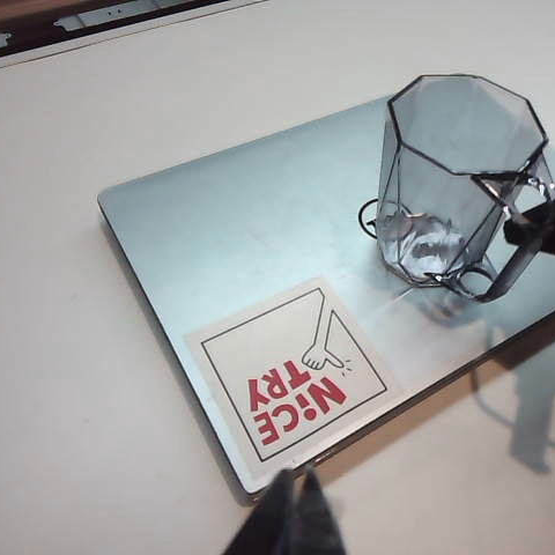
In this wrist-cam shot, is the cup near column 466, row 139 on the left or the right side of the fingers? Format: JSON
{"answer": "right"}

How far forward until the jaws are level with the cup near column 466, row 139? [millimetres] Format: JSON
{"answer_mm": 236}

